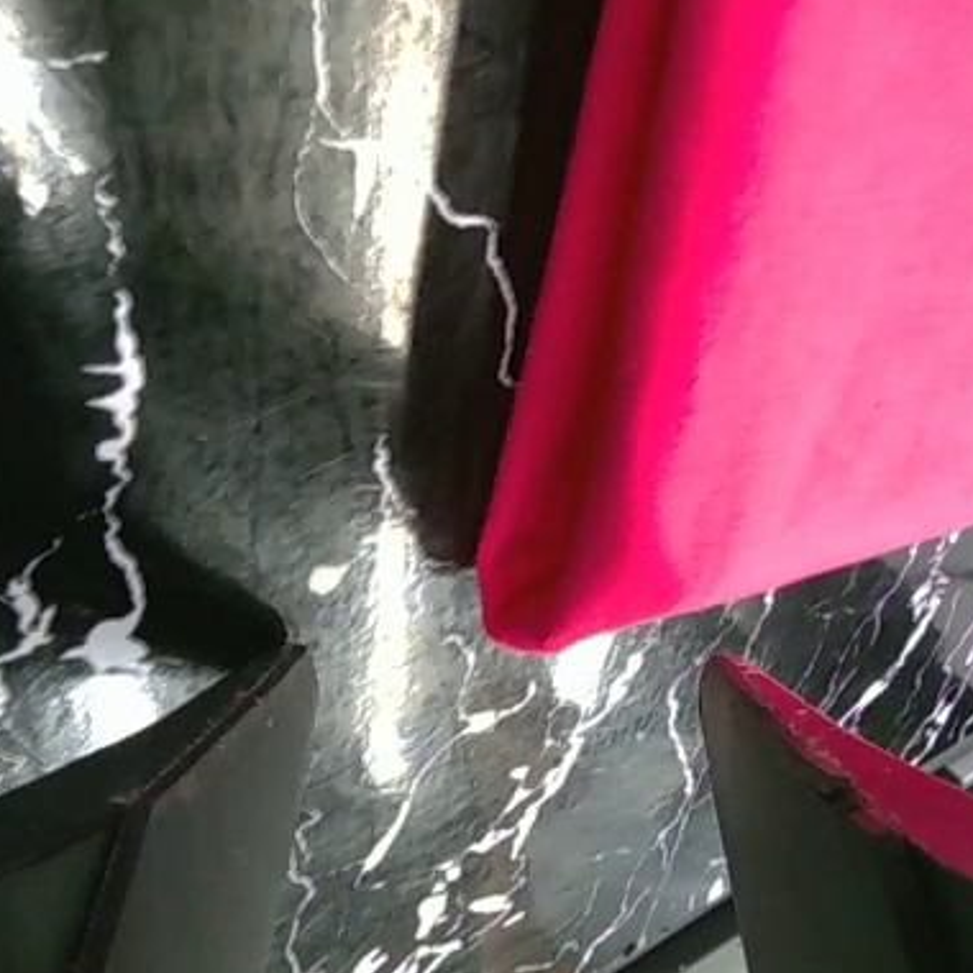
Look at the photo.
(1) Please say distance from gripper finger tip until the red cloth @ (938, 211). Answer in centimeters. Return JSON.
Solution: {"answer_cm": 9.4}
